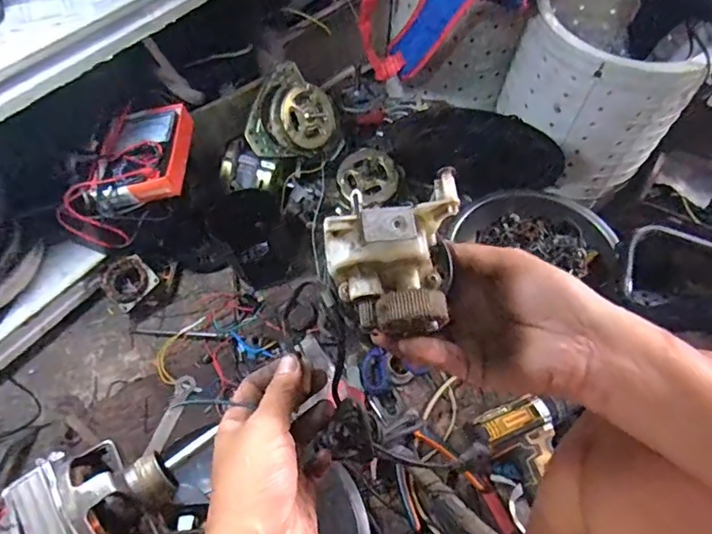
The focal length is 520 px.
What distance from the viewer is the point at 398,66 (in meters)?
0.87

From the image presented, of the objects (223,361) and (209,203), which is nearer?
(223,361)

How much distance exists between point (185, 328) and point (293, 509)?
0.63 meters

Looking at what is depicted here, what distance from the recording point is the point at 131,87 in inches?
33.02

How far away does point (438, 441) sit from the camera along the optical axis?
2.458 ft

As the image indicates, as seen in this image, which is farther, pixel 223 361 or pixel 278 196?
pixel 278 196

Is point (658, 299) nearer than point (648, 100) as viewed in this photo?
No

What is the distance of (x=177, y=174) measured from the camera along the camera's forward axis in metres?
0.75

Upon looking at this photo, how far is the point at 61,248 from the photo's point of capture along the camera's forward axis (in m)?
0.85

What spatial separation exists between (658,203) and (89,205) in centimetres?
91.2

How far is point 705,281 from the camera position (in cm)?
88.7

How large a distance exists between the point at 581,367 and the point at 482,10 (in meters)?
0.69

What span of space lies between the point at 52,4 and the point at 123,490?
1.999 ft

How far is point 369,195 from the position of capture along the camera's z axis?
934 mm

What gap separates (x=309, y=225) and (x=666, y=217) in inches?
24.26

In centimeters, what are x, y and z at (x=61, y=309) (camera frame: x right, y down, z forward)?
(-44.8, 6.5, 80.0)

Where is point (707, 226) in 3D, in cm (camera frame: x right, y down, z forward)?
(60.3, -7.0, 90.1)

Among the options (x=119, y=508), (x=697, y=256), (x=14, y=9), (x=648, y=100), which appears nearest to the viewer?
(x=119, y=508)

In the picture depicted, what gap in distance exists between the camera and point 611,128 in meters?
0.80

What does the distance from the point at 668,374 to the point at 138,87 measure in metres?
0.83

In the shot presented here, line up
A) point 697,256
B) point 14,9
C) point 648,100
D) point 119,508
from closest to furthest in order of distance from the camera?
point 119,508
point 14,9
point 648,100
point 697,256

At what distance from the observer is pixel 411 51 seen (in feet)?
2.73

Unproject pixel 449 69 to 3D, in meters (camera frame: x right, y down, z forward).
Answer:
(0.161, -0.341, 0.908)
